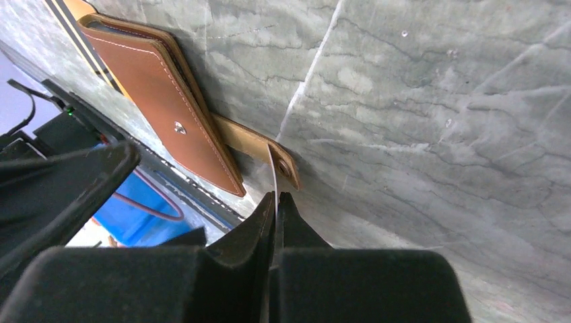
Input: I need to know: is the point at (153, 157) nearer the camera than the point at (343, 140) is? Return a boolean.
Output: false
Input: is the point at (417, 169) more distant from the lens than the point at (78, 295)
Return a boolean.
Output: true
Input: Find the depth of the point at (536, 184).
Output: around 6.7 centimeters
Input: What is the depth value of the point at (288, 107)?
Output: around 10.6 centimeters
